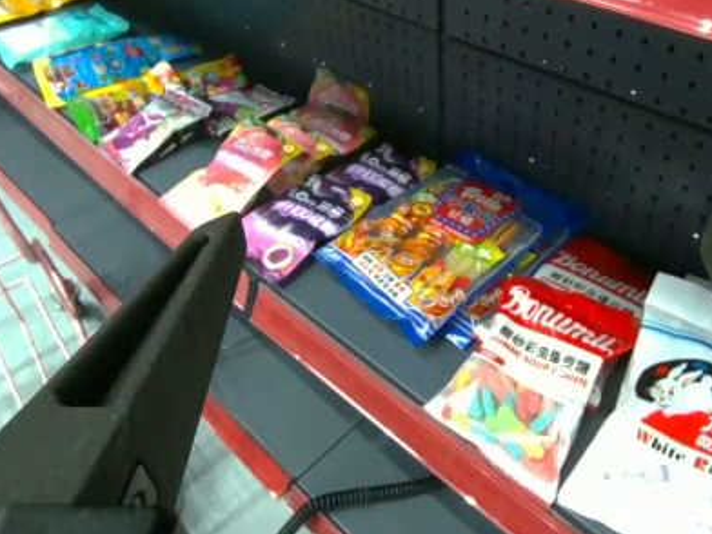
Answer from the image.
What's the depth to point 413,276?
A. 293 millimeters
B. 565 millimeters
B. 565 millimeters

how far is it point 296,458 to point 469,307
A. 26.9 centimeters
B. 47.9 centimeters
B. 47.9 centimeters

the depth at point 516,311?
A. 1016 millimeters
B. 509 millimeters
B. 509 millimeters

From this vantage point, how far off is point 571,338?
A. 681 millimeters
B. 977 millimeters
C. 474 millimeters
C. 474 millimeters

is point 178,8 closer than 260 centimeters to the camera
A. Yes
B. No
A. Yes

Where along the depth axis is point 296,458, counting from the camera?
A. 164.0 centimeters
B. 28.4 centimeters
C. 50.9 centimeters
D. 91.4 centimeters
D. 91.4 centimeters

